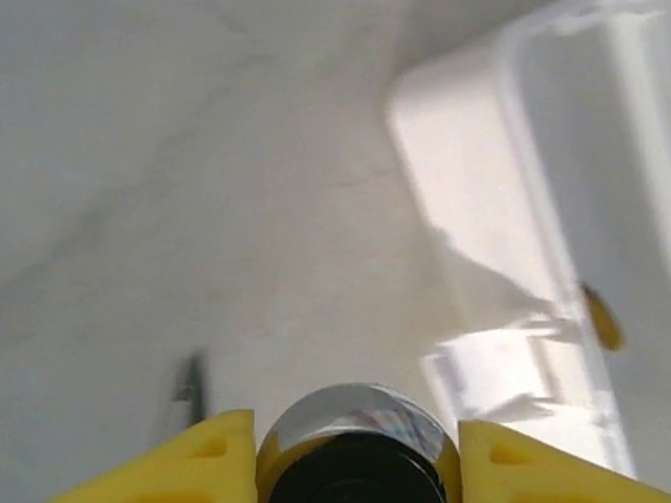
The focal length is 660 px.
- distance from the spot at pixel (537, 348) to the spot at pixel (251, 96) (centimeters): 15
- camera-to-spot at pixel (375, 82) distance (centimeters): 28
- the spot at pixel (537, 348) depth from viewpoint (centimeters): 26
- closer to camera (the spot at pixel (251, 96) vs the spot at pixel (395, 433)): spot at pixel (395, 433)
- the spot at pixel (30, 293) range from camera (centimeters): 20
